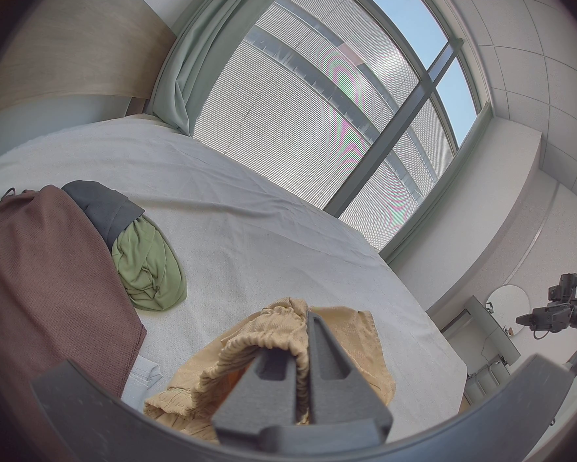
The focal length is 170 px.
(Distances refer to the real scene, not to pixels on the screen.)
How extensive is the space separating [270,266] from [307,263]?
15.2cm

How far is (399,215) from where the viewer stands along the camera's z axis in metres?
1.694

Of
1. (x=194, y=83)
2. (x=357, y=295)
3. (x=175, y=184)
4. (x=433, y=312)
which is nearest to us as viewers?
(x=175, y=184)

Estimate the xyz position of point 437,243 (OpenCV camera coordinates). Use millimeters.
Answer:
(1659, 149, 1484)

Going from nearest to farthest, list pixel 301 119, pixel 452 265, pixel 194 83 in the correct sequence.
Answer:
pixel 194 83
pixel 301 119
pixel 452 265

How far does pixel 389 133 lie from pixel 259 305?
5.233 ft

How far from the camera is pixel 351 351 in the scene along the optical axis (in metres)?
0.269

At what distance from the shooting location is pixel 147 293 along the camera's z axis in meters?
0.175

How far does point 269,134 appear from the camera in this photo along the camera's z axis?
103.9cm

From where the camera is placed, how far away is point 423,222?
5.367 ft

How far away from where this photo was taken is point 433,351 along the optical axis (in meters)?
0.462

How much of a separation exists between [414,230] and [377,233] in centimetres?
49.5

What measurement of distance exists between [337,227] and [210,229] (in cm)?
95.2

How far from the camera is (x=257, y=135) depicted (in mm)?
1019

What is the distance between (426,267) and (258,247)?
6.477ft

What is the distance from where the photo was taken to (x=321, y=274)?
502 millimetres

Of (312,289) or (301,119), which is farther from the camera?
(301,119)

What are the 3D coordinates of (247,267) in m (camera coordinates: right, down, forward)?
(-0.087, 0.076, 0.350)

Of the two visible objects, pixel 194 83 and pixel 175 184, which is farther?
pixel 194 83

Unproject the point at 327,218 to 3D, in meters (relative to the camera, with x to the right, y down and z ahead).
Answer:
(0.284, -0.088, 1.201)

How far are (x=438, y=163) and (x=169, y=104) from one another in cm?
248.2

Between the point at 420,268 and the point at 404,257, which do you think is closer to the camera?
the point at 420,268

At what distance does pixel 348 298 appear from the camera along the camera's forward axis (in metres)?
0.477
